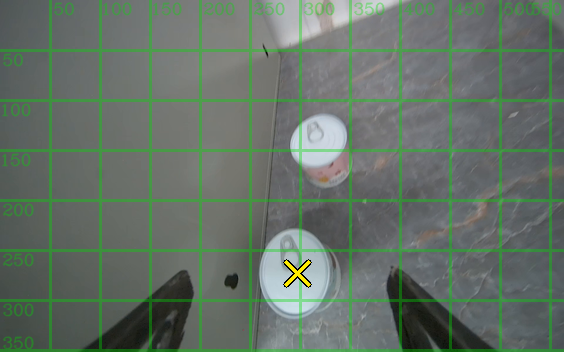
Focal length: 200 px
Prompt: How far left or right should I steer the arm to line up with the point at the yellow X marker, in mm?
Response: right by 10

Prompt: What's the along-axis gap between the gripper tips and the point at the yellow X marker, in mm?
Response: 71

